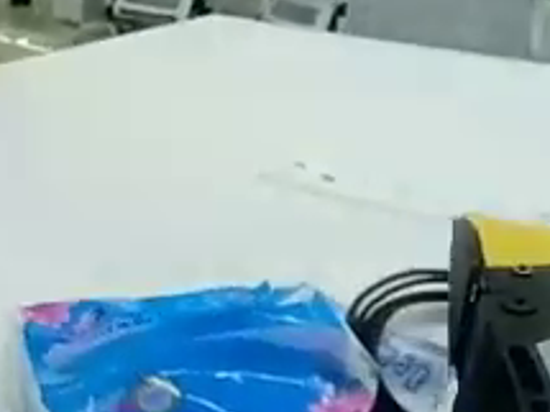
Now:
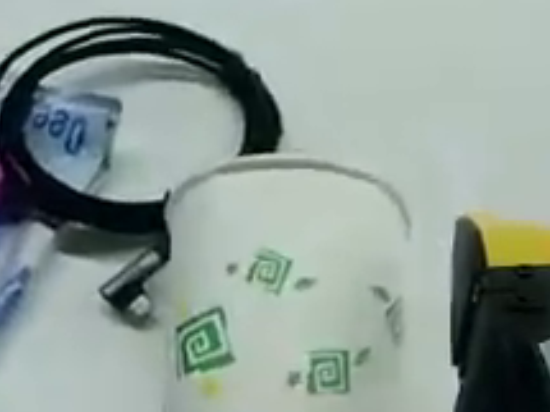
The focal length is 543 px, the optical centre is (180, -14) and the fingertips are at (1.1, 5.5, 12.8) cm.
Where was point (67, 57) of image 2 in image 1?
[403, 302]
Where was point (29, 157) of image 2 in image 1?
[389, 396]
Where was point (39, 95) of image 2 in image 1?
[385, 337]
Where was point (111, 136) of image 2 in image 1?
[447, 381]
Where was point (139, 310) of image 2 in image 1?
out of view
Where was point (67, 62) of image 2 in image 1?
[402, 307]
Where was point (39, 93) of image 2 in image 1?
[385, 334]
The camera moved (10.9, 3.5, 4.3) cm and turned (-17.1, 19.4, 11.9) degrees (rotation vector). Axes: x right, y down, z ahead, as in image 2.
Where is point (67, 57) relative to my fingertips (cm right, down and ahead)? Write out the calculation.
Same point in image 1: (403, 302)
Lens distortion: too large to triangulate
Depth ≈ 27.0 cm
Right of the camera = (x - centre x) × depth / focal length = (67 - 180) × 27.0 / 543 = -5.6 cm
Down from the camera = (y - centre y) × depth / focal length = (57 - (-14)) × 27.0 / 543 = 3.5 cm
From the fingertips = (right, down, depth) - fingertips = (-5.6, 3.5, 27.0) - (1.1, 5.5, 12.8) = (-6.7, -2.0, 14.2) cm
Between the fingers? no
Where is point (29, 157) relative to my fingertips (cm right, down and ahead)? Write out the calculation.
Same point in image 1: (389, 396)
Lens distortion: too large to triangulate
Depth ≈ 19.8 cm
Right of the camera ≈ -5.9 cm
Down from the camera ≈ 6.7 cm
From the fingertips = (right, down, depth) - fingertips = (-5.9, 6.7, 19.8) - (1.1, 5.5, 12.8) = (-7.0, 1.2, 7.0) cm
Between the fingers? no
